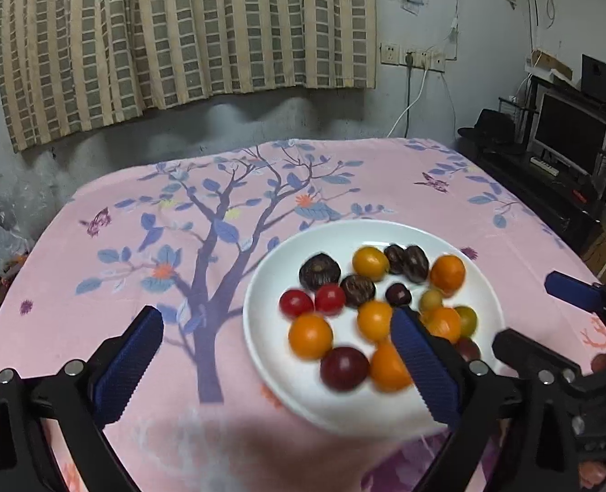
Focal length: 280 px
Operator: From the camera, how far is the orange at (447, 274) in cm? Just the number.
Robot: 26.3
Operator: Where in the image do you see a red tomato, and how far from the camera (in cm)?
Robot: (295, 302), 25.2 centimetres
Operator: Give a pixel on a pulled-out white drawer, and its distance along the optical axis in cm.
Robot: not found
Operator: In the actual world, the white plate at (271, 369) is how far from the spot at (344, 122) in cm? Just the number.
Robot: 102.0
